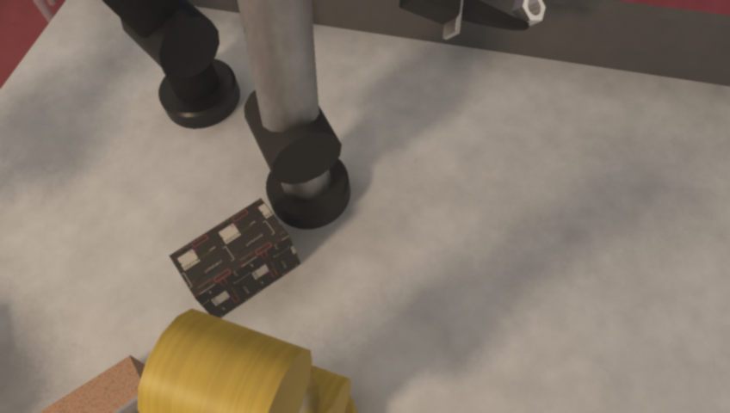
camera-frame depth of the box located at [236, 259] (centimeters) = 64.4
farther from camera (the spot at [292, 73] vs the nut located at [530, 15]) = nut located at [530, 15]
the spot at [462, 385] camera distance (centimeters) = 63.8
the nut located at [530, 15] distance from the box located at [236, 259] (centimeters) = 43.3
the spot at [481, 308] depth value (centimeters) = 68.0
